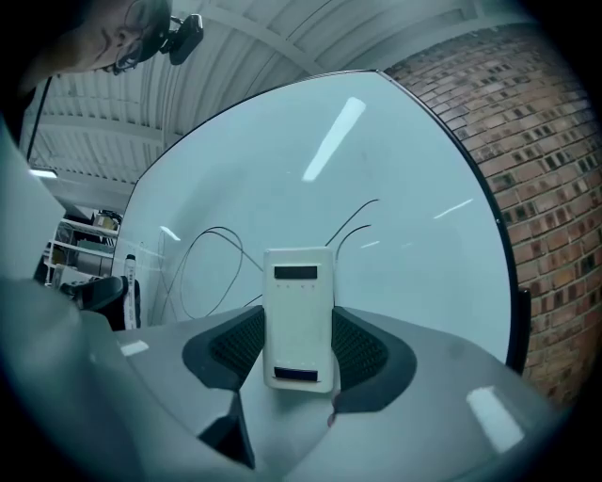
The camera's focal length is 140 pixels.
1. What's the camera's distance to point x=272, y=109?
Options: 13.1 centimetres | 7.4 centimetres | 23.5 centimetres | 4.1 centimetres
23.5 centimetres
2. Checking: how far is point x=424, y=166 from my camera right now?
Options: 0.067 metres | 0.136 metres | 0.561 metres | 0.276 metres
0.136 metres
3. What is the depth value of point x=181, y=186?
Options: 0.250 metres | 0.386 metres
0.250 metres
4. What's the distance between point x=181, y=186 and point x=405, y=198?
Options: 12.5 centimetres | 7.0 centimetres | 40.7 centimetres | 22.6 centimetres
40.7 centimetres
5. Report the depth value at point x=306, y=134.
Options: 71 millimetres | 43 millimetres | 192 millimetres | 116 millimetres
192 millimetres
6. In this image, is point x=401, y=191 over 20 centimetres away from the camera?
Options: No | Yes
No
